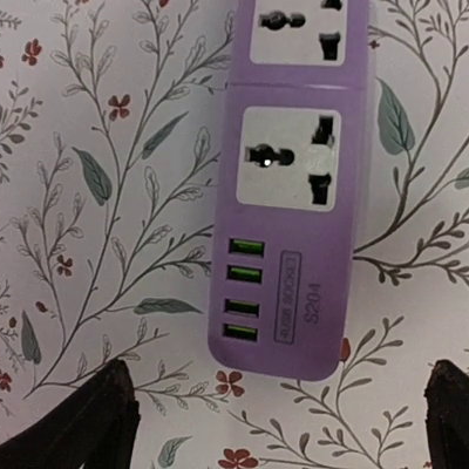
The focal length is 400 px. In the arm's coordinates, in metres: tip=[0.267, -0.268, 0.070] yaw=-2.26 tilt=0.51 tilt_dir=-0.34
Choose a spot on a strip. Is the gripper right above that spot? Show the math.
Strip: pixel (289, 160)
Where the gripper would land: (301, 339)
Offset right in the picture ≈ -0.004 m
Offset up in the picture ≈ 0.061 m
Picture right, in the arm's axes = (cos(yaw), sin(yaw)) = (cos(-2.26), sin(-2.26)) = (-0.636, -0.772)
Picture up, in the arm's axes = (-sin(yaw), cos(yaw)) = (0.772, -0.636)
Move = offset right × picture right + offset up × picture up = -0.004 × (-0.636, -0.772) + 0.061 × (0.772, -0.636) = (0.050, -0.036) m
New position = tip + move = (0.267, -0.268) + (0.050, -0.036) = (0.317, -0.304) m
Length of the move = √(0.050² + (-0.036)²) = 0.062 m
Lined up (within 0.02 m)? 0.062 ≥ 0.02, so no
